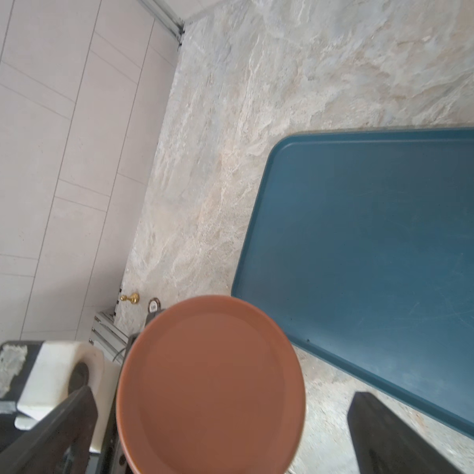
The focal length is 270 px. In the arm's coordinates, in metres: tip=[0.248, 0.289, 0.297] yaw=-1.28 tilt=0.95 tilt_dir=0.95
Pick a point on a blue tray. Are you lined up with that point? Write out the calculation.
Blue tray: at (426, 262)
Where the gripper would land if lowered straight down: (381, 347)
Error right in the picture: about 0.052 m
Error up in the picture: about 0.085 m
Picture right, in the arm's axes = (cos(yaw), sin(yaw)) = (cos(-1.28), sin(-1.28)) = (0.287, -0.958)
Picture up, in the arm's axes = (-sin(yaw), cos(yaw)) = (0.958, 0.287)
Move = error right * picture right + error up * picture up = 0.052 * (0.287, -0.958) + 0.085 * (0.958, 0.287) = (0.096, -0.025) m
New position = tip + move = (0.248, 0.289) + (0.096, -0.025) = (0.344, 0.264) m
Length of the move = sqrt(0.096^2 + (-0.025)^2) = 0.099 m
Lined up (within 0.02 m)? 0.099 >= 0.02, so no
